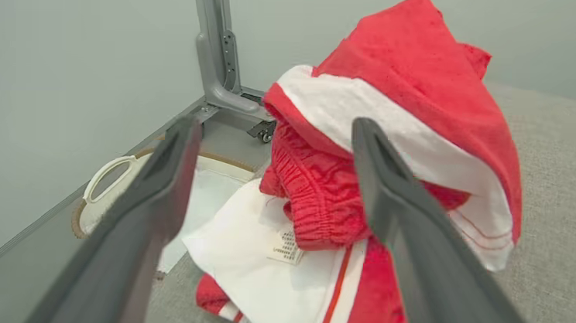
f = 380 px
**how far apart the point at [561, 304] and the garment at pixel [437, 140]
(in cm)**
15.1 cm

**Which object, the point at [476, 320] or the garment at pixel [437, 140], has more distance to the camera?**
the garment at pixel [437, 140]

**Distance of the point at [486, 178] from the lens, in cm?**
16.5 cm

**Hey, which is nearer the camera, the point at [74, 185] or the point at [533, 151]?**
the point at [533, 151]

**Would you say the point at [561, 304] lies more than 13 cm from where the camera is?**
yes

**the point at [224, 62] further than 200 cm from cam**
no

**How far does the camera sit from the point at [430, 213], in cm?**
7.8 cm

